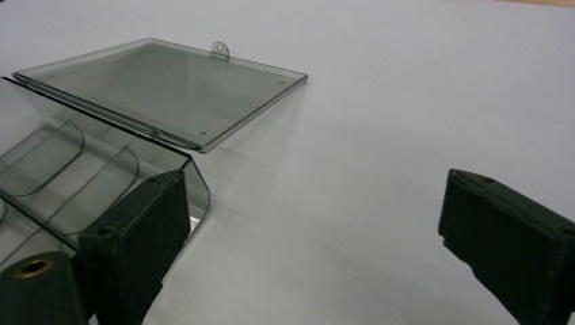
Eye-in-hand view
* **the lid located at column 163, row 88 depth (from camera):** 25 cm
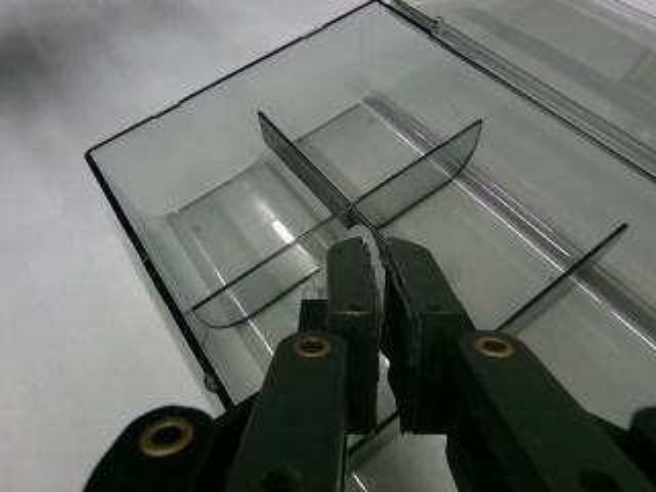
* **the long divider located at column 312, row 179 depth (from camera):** 16 cm
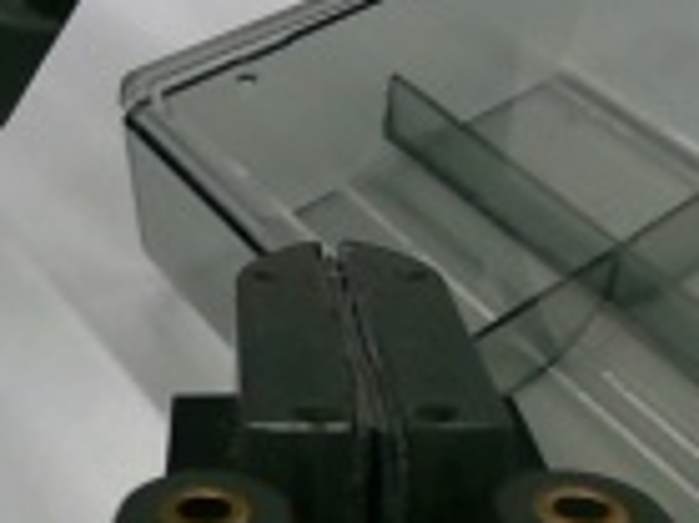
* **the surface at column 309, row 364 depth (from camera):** 9 cm
